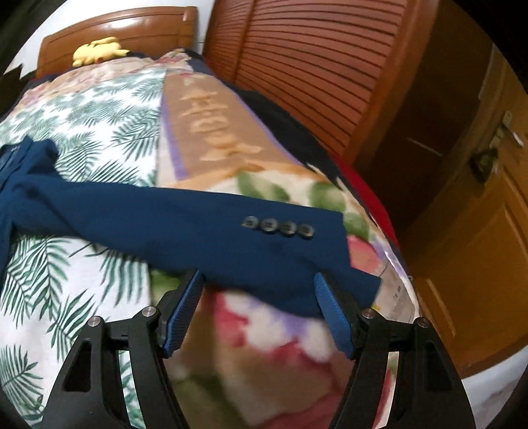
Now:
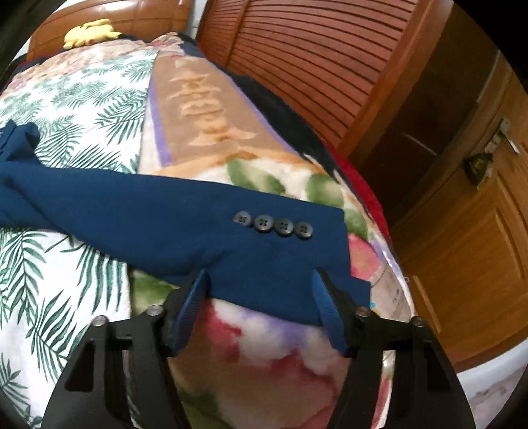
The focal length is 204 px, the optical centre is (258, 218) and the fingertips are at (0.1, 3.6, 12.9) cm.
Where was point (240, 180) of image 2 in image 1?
[248, 191]
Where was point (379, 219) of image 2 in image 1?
[383, 222]
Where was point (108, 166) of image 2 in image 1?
[127, 181]
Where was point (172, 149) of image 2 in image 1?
[186, 164]
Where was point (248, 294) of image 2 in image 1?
[255, 288]
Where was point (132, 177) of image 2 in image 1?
[149, 189]
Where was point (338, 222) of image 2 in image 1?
[337, 224]
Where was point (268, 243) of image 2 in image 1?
[273, 242]
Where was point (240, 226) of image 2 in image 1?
[247, 229]
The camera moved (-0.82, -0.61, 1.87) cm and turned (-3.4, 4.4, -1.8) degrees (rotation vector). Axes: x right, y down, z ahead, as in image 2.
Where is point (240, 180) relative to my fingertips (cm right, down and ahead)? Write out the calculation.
In image 1: (248, 191)
Lens distortion: small
Corrected for the turn = (248, 191) rotated by (3.4, -4.4, 1.8) degrees = (233, 178)
Shift in x = 233 - 240 = -7 px, too small to triangulate
Depth by eye: about 18.8 cm
Right of the camera = (x - centre x) * depth / focal length = (240 - 258) * 18.8 / 204 = -1.7 cm
Down from the camera = (y - centre y) * depth / focal length = (180 - 218) * 18.8 / 204 = -3.5 cm
From the fingertips = (right, down, depth) - fingertips = (-1.7, -3.5, 18.8) - (0.1, 3.6, 12.9) = (-1.8, -7.1, 5.9) cm
Is that point where the fingertips would close? no
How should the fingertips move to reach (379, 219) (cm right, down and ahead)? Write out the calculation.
In image 1: (383, 222)
Lens distortion: too large to triangulate
Depth by eye: about 26.2 cm
Right of the camera: about 17.9 cm
Down from the camera: about 0.3 cm
From the fingertips = (right, down, depth) - fingertips = (17.9, 0.3, 26.2) - (0.1, 3.6, 12.9) = (17.8, -3.3, 13.3) cm
Is that point where the fingertips would close? no
